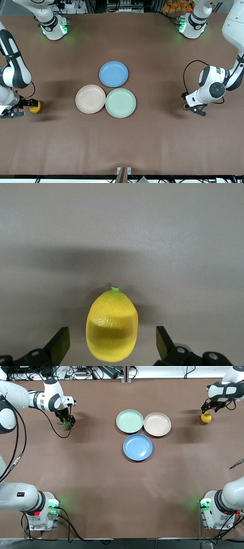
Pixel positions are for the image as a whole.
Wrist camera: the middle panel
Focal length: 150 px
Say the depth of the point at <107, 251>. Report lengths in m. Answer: Depth: 0.197 m.
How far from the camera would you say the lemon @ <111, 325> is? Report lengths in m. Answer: Around 0.154 m.
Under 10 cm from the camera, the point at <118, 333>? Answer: no
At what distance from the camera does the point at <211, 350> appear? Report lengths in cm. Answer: I'd say 22.1 cm.
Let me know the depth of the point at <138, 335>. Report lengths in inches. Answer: Estimated at 8.5 in.
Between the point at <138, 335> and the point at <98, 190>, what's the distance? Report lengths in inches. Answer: It's about 8.1 in.
